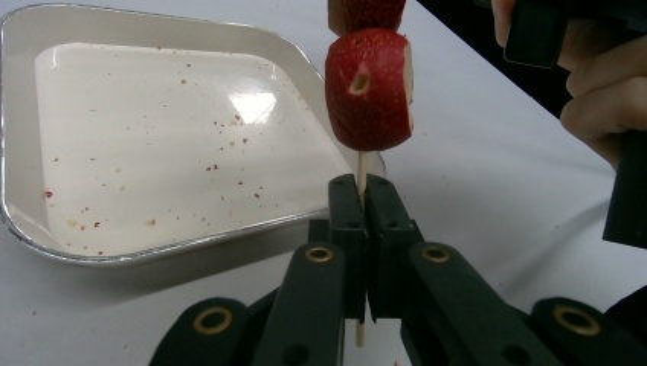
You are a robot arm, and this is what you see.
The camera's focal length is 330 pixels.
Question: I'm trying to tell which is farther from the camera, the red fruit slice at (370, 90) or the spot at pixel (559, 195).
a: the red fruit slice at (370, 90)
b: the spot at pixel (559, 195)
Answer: b: the spot at pixel (559, 195)

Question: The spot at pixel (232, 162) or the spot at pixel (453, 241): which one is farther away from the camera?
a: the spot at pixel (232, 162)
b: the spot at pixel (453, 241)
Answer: b: the spot at pixel (453, 241)

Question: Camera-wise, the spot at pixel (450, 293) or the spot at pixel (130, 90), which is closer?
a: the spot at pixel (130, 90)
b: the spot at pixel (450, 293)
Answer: b: the spot at pixel (450, 293)

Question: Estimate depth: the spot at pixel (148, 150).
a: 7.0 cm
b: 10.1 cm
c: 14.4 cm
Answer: c: 14.4 cm

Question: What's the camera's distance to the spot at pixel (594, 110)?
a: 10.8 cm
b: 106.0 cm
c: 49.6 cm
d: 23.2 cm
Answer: a: 10.8 cm

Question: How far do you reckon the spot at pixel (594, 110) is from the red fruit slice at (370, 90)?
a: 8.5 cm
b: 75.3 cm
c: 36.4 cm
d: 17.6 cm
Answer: a: 8.5 cm

